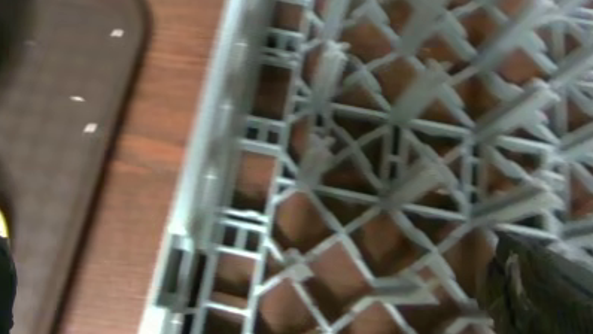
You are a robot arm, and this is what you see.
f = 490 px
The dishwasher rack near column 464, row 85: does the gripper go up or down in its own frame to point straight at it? down
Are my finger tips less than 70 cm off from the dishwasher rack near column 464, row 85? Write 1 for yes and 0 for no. 1
